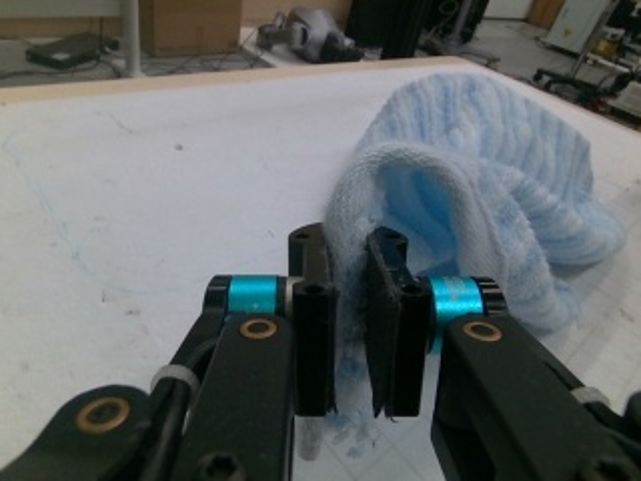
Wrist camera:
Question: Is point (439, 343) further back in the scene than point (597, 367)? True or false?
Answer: False.

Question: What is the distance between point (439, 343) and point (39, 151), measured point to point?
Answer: 26 centimetres.

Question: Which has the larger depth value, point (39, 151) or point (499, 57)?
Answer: Point (499, 57).

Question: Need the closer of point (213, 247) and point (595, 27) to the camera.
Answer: Point (213, 247).

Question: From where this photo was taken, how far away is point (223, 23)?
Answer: 232 centimetres.

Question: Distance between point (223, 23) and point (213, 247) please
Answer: 246 centimetres.

